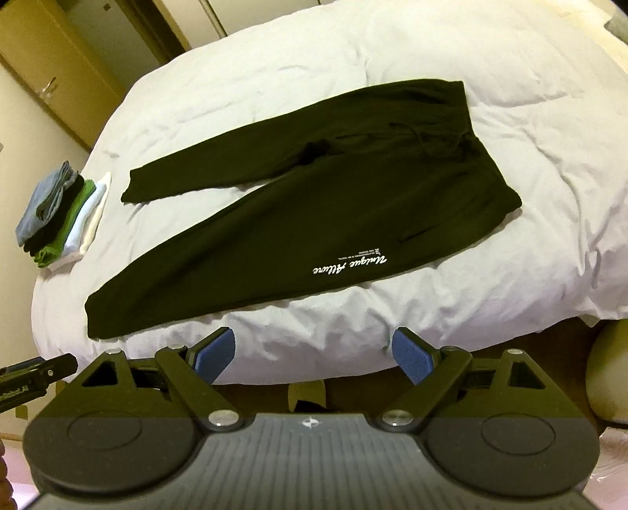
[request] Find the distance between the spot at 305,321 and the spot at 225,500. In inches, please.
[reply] 15.5 in.
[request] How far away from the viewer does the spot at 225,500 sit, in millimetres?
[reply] 36 mm.
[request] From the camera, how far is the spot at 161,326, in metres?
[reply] 0.490 m.
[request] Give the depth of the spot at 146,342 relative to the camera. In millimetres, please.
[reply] 493 mm.
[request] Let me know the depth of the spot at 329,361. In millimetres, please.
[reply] 444 mm.
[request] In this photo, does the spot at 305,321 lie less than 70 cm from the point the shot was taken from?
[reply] Yes.
